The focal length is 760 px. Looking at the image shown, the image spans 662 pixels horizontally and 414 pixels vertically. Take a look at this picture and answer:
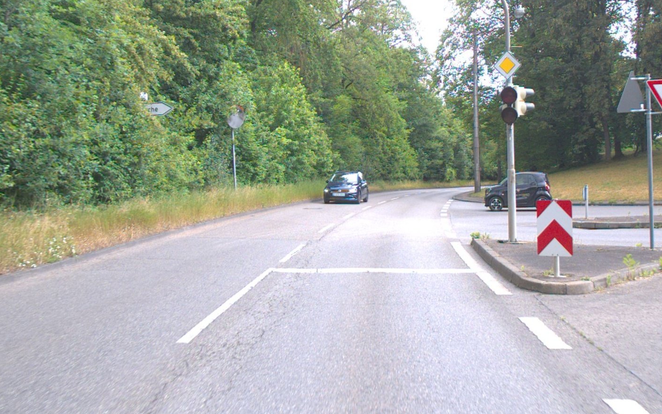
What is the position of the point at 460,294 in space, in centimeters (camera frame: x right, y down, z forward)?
(172, 111, 1008)

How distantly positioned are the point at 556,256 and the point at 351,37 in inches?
1902

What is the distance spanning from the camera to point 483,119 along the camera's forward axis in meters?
52.2

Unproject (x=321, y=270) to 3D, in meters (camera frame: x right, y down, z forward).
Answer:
(-0.15, 1.01, 12.75)

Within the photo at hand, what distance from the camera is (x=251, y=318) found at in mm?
8500

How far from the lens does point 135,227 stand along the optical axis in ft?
54.5

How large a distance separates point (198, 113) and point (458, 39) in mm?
31352

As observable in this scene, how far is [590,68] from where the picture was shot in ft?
158

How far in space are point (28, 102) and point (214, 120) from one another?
1509 centimetres

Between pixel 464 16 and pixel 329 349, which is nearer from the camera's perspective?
pixel 329 349

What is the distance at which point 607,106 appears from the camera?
145ft

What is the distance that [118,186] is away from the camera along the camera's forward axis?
692 inches

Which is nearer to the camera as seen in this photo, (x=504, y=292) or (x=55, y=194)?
(x=504, y=292)

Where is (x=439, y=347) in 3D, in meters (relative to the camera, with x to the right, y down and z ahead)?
(0.99, 1.22, 6.96)

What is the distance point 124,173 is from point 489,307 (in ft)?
37.1

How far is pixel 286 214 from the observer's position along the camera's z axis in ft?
93.8

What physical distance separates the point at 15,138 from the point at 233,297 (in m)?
5.98

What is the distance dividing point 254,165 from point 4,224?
19.6 meters

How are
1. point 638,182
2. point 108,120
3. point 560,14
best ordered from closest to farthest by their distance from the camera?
1. point 108,120
2. point 638,182
3. point 560,14

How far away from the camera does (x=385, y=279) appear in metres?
11.5

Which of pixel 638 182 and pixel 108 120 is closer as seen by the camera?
pixel 108 120

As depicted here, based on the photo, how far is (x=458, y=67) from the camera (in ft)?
181

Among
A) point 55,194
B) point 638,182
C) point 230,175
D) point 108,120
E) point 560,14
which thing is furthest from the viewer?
point 560,14
